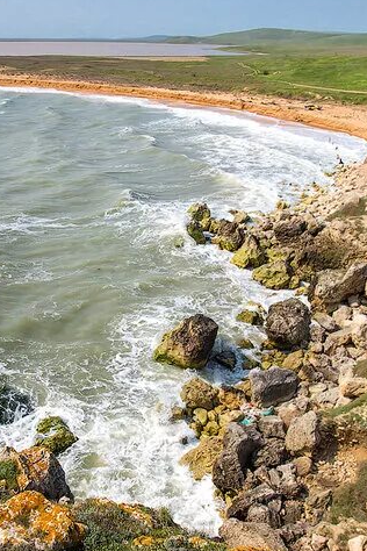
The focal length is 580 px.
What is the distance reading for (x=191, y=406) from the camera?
60.2 ft

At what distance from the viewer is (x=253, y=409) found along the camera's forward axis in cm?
1823

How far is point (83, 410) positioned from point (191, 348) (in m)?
4.38

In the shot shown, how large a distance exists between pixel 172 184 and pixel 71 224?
11.3 m

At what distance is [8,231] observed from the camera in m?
31.9

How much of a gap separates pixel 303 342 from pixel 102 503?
39.4 feet

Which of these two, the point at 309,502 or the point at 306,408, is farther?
the point at 306,408

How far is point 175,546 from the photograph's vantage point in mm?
10288

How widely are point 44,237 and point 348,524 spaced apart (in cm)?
2250

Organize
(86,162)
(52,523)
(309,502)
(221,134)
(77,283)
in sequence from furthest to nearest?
(221,134) > (86,162) > (77,283) > (309,502) > (52,523)

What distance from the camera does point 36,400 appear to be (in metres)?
18.2

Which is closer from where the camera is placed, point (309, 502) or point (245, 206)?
point (309, 502)

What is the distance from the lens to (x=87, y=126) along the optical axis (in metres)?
65.6

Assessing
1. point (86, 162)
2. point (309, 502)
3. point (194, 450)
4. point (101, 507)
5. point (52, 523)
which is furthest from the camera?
point (86, 162)

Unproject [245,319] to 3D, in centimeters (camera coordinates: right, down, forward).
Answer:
(237, 172, 2360)

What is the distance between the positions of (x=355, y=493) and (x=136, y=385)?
25.9ft

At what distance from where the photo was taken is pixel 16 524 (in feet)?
30.5

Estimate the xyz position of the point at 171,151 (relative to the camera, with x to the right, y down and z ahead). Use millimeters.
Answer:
(-1256, -11142, 52928)

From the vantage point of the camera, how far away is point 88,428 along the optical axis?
56.9ft

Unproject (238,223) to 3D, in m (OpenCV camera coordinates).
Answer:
(2.90, -2.84, 32.73)

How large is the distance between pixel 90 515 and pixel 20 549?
201cm

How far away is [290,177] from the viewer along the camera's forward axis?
146 feet
